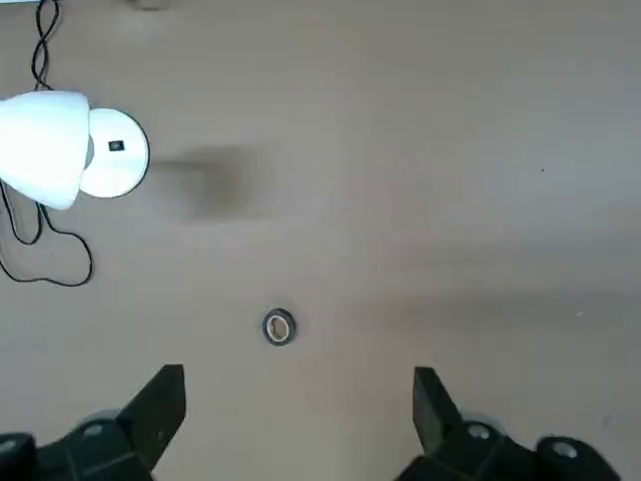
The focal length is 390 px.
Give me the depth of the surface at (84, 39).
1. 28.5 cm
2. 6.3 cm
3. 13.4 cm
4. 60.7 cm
4
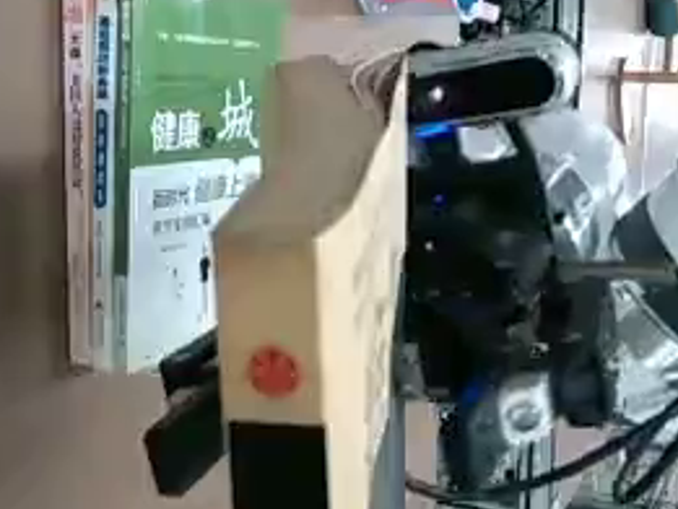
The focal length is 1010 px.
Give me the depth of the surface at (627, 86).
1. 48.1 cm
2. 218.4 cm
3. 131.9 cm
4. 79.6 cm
2
